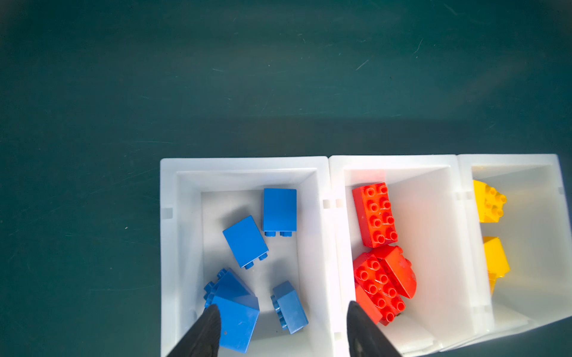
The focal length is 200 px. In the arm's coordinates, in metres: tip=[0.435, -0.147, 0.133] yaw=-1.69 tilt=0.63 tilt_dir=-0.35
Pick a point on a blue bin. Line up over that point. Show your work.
Blue bin: at (169, 247)
Spot straight below the gripper: (263, 261)
Error right in the picture ≈ -0.066 m
Error up in the picture ≈ 0.021 m
Picture right, in the arm's axes = (cos(yaw), sin(yaw)) = (cos(-1.69), sin(-1.69)) = (-0.119, -0.993)
Picture up, in the arm's axes = (-sin(yaw), cos(yaw)) = (0.993, -0.119)
Move = error right · picture right + error up · picture up = -0.066 · (-0.119, -0.993) + 0.021 · (0.993, -0.119) = (0.029, 0.063) m
New position = tip + move = (0.435, -0.147) + (0.029, 0.063) = (0.464, -0.084) m
Length of the move = √(0.029² + 0.063²) = 0.069 m
Lined up before the move (within 0.02 m)? 0.069 ≥ 0.02, so no
